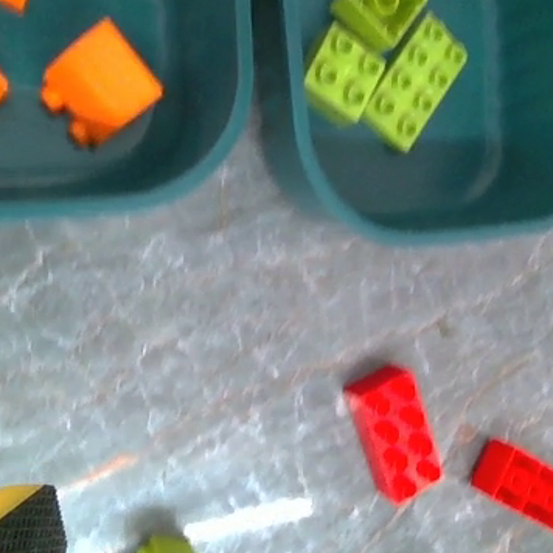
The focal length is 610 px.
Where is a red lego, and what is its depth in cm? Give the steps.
Position in the image: (386, 404)
Edges: (374, 371), (416, 495)
Span in the image = √((416 − 374)² + (495 − 371)²) = 131 px
True span ≈ 6.7 cm
Depth = focal length × true span / span in the image = 610 × 6.7 / 131 = 31.2 cm
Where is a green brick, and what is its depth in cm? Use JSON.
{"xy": [431, 61], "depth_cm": 30.7}
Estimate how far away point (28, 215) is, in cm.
18.6
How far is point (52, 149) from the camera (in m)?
0.25
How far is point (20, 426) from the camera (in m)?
0.25
